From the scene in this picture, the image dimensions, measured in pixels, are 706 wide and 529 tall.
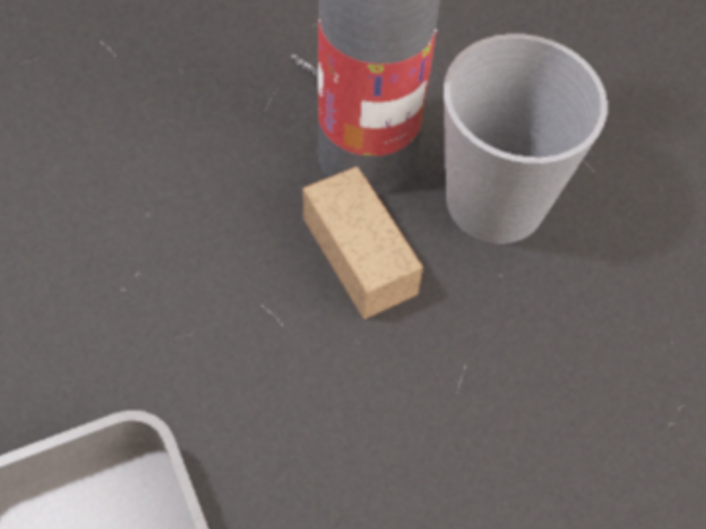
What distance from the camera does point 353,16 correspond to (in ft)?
1.548

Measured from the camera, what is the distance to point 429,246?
1.887 feet

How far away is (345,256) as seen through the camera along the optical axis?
533mm

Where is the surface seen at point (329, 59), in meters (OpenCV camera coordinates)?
(-0.012, -0.104, 0.509)

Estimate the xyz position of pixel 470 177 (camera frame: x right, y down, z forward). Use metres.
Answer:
(0.063, -0.046, 0.524)

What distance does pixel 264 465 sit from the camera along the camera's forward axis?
1.656ft

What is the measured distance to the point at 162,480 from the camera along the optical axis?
496 millimetres

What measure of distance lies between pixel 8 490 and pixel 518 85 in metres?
0.343

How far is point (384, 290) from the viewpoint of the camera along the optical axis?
1.742 feet

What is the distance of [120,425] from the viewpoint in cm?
48.3

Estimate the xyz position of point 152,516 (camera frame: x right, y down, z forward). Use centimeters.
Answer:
(-9.8, 12.4, 48.7)

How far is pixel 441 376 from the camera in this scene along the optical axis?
0.533 m

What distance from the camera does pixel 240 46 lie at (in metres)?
0.648
